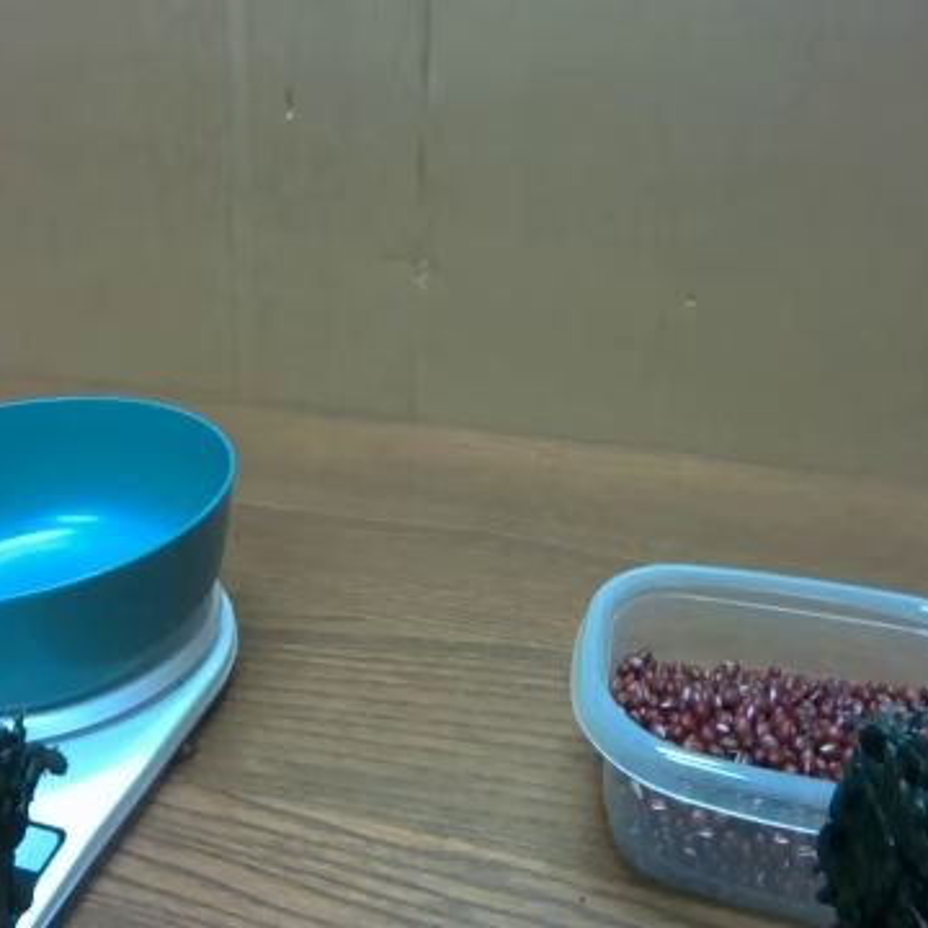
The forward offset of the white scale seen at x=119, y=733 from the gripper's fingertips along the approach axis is 171 millimetres.
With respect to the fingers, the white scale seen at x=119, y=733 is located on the left.
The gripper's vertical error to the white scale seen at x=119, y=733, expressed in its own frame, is 154 millimetres down.
